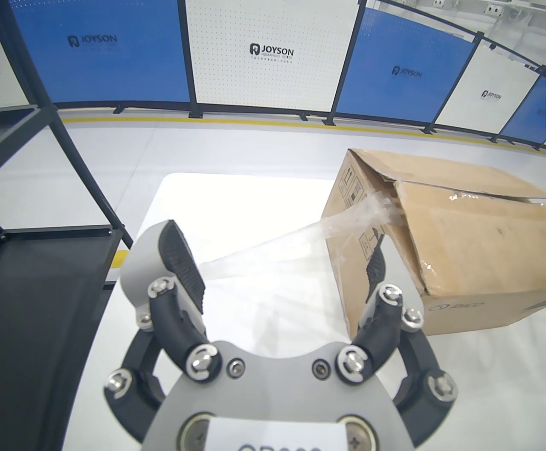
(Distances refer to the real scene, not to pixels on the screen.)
[INFO] Euclidean point (160, 126)–point (174, 108): 1 ft.
[INFO] more distant of point (174, 108) / point (350, 13): Point (174, 108).
[INFO] point (160, 126) depth estimate: 6 ft.
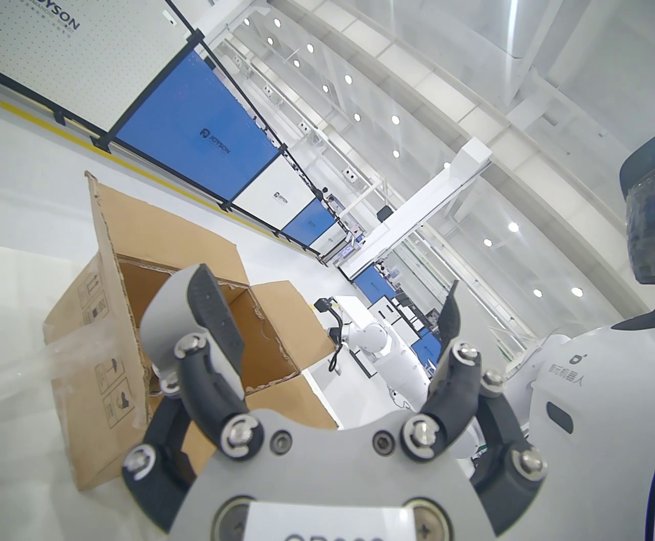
[INFO] Euclidean point (270, 247)–point (460, 8): 16 ft.
[INFO] more distant of point (463, 262) / point (270, 247): Point (463, 262).
[INFO] point (366, 251) depth estimate: 21 ft.
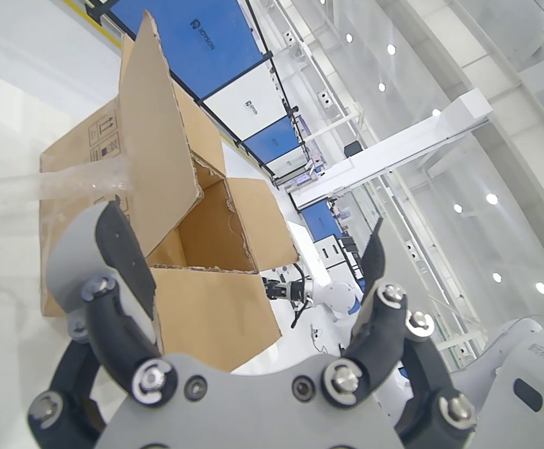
[INFO] Euclidean point (187, 126)–point (378, 86): 24 ft.
[INFO] more distant of point (187, 126) / point (83, 98): Point (83, 98).
[INFO] point (43, 34) depth estimate: 4 ft.
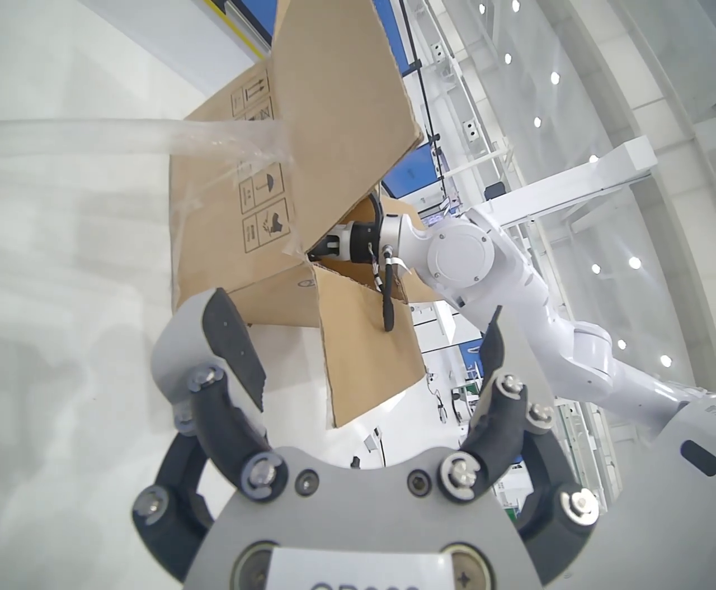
[INFO] Euclidean point (297, 14)–point (561, 267): 24 ft.
[INFO] more distant of point (140, 105) / point (561, 267): Point (561, 267).
[INFO] point (189, 62) depth estimate: 4 ft.
